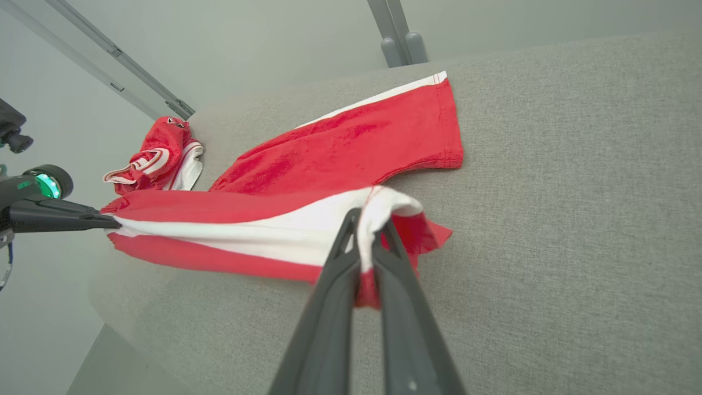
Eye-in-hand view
(1) Please tell me whether pixel column 635, row 373 or pixel column 634, row 196 is farther from the camera.
Solution: pixel column 634, row 196
(2) Tell me how far into the scene pixel column 183, row 110 sits, measured from the camera. (in mm) Digits only.
Solution: 1243
(3) At what distance from the camera does pixel column 297, row 185 appear (mm)? Digits only.
Solution: 351
